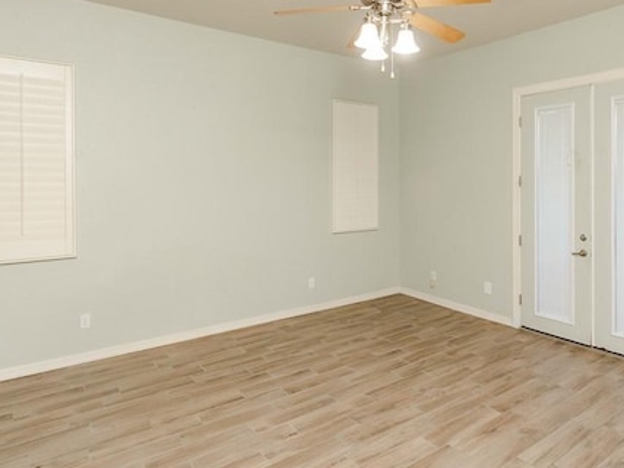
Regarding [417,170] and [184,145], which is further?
[417,170]

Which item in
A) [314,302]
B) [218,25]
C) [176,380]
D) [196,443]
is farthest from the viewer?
[314,302]

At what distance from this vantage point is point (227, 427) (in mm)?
2982

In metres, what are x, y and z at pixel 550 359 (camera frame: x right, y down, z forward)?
(2.00, 1.05, 3.83)

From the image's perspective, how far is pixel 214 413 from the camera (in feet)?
10.4

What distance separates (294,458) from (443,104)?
411 centimetres

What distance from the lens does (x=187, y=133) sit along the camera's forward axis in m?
4.42

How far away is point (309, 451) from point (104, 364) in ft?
7.05

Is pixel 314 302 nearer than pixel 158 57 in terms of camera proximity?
No

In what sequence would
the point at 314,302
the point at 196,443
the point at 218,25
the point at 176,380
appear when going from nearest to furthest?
the point at 196,443
the point at 176,380
the point at 218,25
the point at 314,302

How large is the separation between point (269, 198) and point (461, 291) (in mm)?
2397

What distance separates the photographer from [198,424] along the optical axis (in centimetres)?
303

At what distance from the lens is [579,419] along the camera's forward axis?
2876mm

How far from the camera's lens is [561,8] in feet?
11.9

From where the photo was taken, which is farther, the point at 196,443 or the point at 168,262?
the point at 168,262

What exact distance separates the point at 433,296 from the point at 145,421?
3.59m

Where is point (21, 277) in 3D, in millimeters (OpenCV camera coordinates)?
(-2201, 317, 3793)

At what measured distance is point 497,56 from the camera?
4.58m

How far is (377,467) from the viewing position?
2.51 metres

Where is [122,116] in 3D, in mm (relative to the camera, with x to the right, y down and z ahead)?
(-1610, -1014, 4093)

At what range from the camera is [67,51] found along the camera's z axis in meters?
3.81

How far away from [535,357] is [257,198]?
9.87 feet

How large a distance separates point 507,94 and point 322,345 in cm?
308
